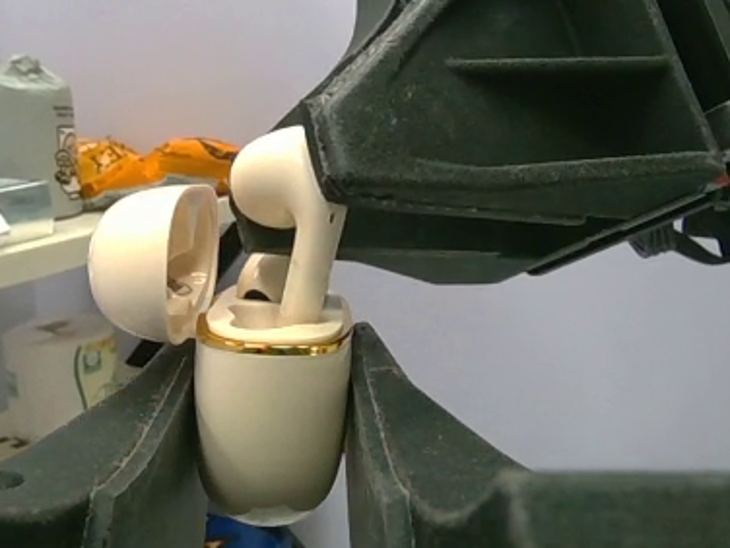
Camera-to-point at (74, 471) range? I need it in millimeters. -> The camera is 75 millimetres from the point at (74, 471).
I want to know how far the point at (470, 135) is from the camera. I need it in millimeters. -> I'd say 119 millimetres.
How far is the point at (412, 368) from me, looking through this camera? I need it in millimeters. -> Roughly 802 millimetres.
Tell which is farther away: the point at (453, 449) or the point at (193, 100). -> The more distant is the point at (193, 100).
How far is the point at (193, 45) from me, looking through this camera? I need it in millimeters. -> About 775 millimetres from the camera.
